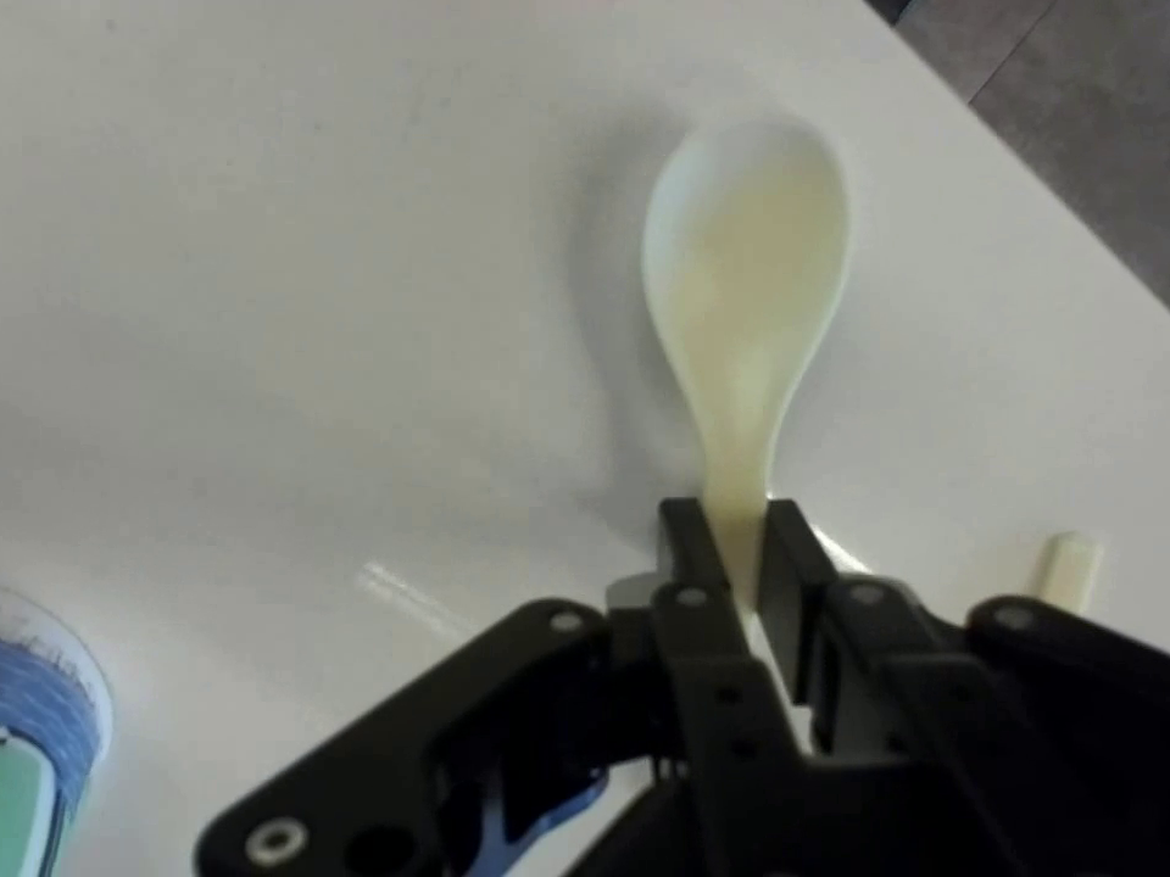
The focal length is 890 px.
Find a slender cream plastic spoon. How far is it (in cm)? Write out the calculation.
Position in the image: (748, 208)
Opposite edges: (745, 122), (745, 609)
Size in the image = 609 - 122 = 487 px
True size ~ 8.8 cm
Distance = focal length * true size / size in the image = 890 * 8.8 / 487 = 16.1 cm
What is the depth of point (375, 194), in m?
0.159
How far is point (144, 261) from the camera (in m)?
0.159
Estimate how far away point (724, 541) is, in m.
0.173
